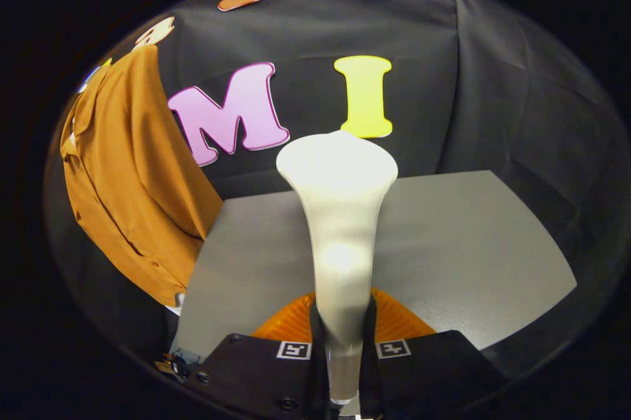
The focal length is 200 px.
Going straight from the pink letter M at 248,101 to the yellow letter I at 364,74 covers 349 mm.
